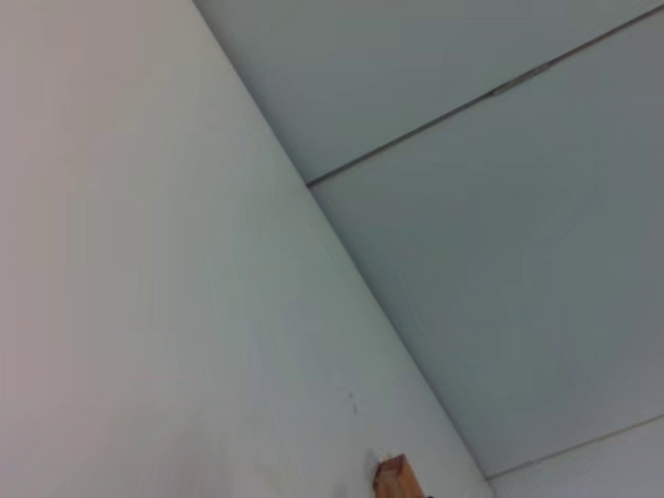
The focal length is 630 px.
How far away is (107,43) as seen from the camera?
10.11 inches

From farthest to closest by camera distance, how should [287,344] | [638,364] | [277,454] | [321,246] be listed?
[638,364] > [321,246] > [287,344] > [277,454]

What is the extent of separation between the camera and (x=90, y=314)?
0.162 m

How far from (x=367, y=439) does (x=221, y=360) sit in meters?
0.148

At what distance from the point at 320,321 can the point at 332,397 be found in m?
0.055

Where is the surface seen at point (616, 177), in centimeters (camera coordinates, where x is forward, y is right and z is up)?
(51.4, 23.5, 6.0)

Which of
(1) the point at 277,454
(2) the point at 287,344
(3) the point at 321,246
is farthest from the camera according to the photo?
(3) the point at 321,246

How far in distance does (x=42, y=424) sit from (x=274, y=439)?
0.112 m

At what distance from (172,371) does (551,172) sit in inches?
16.06

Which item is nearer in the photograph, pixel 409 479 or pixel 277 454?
pixel 277 454

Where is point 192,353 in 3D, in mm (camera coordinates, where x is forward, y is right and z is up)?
(202, -42, -32)

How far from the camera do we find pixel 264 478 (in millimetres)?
208

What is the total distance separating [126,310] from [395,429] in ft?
0.889

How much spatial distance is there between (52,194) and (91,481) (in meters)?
0.077

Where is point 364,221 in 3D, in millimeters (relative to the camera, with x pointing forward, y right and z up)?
(527, 33, 25)

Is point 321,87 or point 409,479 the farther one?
point 321,87

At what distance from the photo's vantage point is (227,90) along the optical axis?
0.410 meters

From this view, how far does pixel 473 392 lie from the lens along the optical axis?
2.053 ft

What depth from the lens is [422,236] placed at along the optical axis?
53.6cm

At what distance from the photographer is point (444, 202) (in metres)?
0.521

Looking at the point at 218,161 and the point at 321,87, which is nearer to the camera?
the point at 218,161

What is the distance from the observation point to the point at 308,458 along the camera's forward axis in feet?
0.824

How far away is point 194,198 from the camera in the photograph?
0.266m
